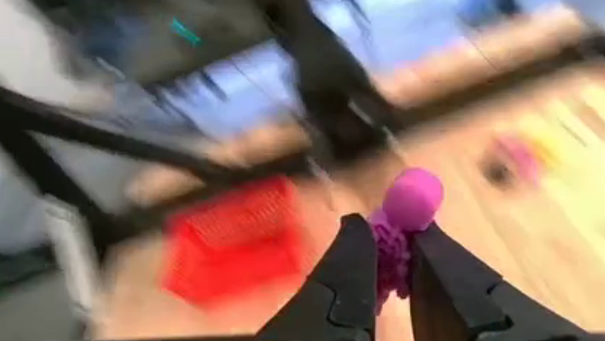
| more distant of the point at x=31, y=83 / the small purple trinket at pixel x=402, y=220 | the point at x=31, y=83 |
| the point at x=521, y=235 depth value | 0.45 meters |
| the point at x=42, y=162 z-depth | 0.59 meters |
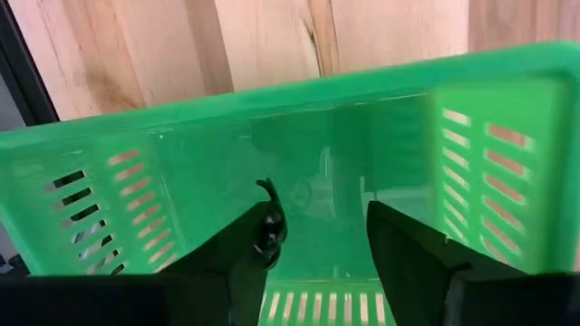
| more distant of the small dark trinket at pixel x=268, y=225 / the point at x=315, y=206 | the point at x=315, y=206 |
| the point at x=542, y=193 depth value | 0.06 meters |
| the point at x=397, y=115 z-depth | 0.11 meters |
